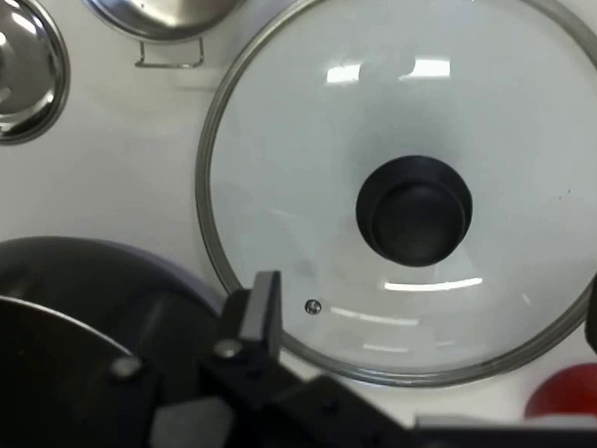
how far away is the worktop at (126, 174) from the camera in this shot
Approximately 35.8 centimetres
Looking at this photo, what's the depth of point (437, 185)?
Approximately 27.6 centimetres
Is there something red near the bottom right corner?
Yes, part of a red object is visible there.
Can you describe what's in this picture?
Cookware is laid out on a white surface, including a big glass lid with a black knob, a dark rounded item and shiny metal pieces, with part of a red object in a corner.
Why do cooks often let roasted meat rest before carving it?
Resting helps the meat keep more of its juices when it is cut.
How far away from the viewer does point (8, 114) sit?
Approximately 35.2 centimetres
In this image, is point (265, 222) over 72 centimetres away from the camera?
No
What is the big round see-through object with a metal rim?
A glass lid
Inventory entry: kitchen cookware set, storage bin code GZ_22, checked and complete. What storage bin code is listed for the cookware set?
The storage bin code is GZ_22.
